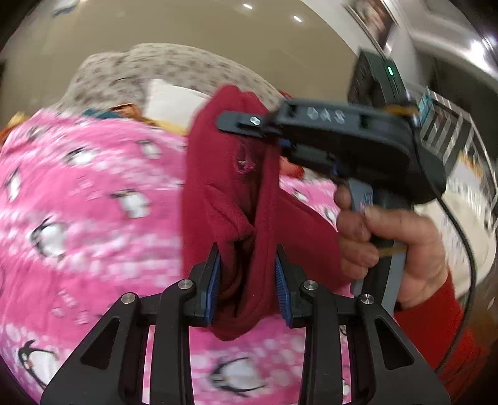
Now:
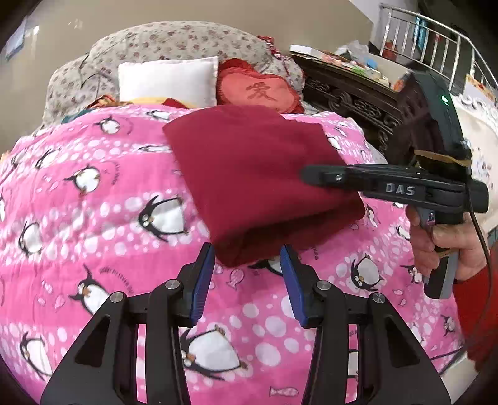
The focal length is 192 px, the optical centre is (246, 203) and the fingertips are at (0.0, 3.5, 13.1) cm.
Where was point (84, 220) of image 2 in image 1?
[123, 243]
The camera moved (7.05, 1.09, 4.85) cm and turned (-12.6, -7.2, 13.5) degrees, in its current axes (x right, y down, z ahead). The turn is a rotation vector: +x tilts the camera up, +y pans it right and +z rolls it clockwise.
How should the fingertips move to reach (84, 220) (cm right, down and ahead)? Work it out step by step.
Match in image 1: (123, 243)
Lens distortion: too large to triangulate
Estimated depth ≈ 15.0 cm
Right of the camera ≈ -17.2 cm
Down from the camera ≈ 1.8 cm
Offset = (right, down, depth) - fingertips = (-17.2, 1.8, 15.0) - (0.0, 3.5, 13.1) = (-17.2, -1.7, 1.9) cm
Is that point where the fingertips would close? no
